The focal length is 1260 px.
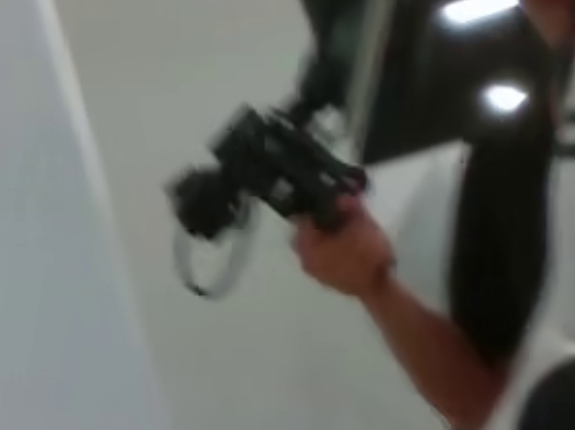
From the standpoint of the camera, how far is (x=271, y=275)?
1.817 meters

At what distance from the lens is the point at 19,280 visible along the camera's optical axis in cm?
81.4

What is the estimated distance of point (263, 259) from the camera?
1823mm

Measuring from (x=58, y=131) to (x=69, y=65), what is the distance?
1.94 inches

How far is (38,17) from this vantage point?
0.855 meters

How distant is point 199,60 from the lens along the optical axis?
1.895 metres

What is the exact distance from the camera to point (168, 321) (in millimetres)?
1804

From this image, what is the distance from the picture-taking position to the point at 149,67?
189.5cm

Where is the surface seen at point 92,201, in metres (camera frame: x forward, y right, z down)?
(0.830, -0.130, -0.009)

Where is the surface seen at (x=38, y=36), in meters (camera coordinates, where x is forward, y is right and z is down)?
(0.851, -0.170, -0.122)

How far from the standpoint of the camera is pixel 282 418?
1768 millimetres

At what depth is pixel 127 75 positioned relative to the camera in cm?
189.3

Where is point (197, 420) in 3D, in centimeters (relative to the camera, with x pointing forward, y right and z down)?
(176.8, -12.6, 29.1)
